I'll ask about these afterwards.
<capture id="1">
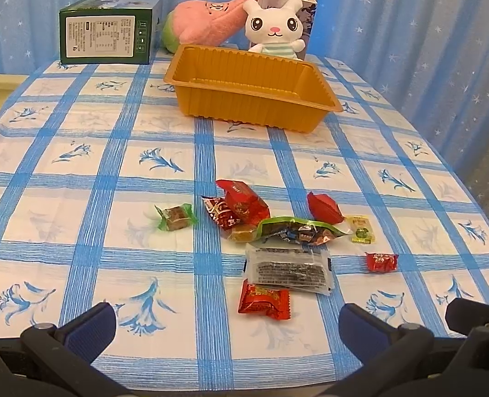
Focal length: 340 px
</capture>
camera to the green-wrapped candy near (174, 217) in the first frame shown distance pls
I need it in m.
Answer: 0.345
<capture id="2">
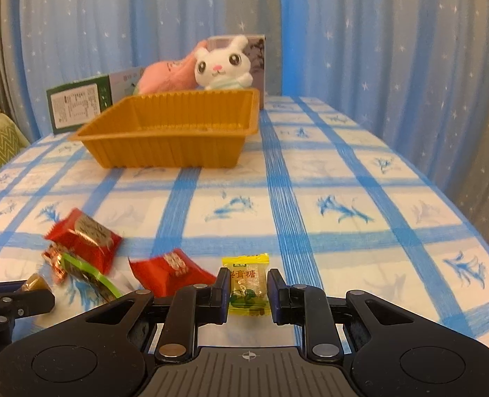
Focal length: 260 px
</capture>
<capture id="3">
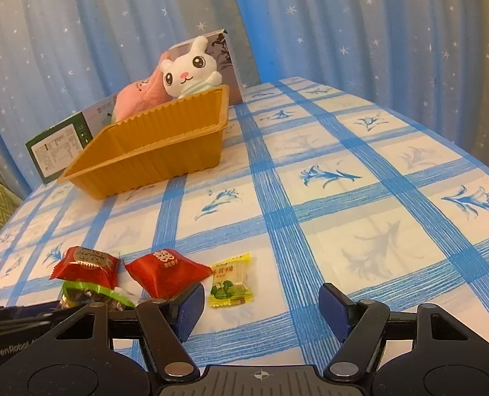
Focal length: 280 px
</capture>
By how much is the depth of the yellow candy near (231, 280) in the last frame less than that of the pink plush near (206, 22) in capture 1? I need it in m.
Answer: 0.507
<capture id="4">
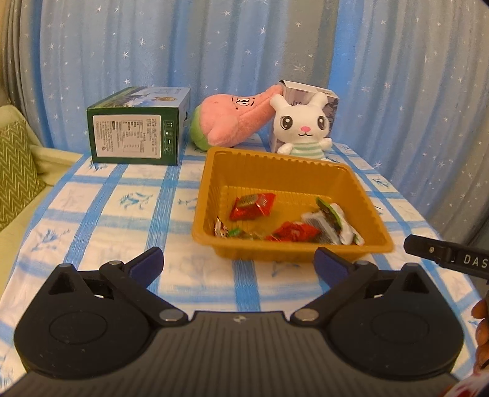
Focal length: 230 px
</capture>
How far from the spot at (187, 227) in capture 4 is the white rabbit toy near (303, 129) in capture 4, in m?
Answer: 0.295
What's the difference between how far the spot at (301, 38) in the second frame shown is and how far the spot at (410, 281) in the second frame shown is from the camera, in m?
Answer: 0.519
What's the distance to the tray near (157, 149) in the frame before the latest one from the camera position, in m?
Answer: 0.335
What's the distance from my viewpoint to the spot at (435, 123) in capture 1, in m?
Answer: 1.057
